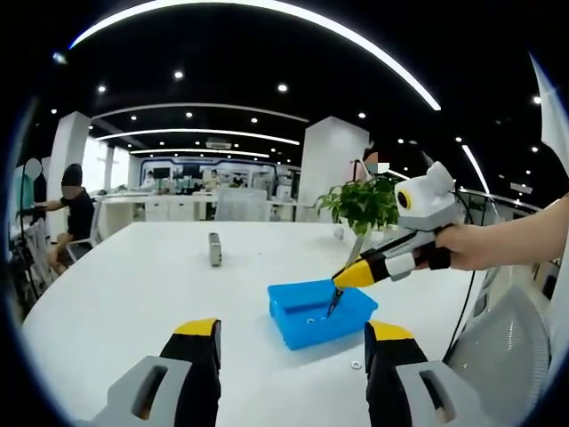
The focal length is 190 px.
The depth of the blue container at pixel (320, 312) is 1.1 feet.
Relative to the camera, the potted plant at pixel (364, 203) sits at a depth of 2.3 feet.
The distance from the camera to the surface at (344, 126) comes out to 9.8 feet.
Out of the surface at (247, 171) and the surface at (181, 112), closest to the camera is the surface at (181, 112).
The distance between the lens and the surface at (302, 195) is 12.1 feet.
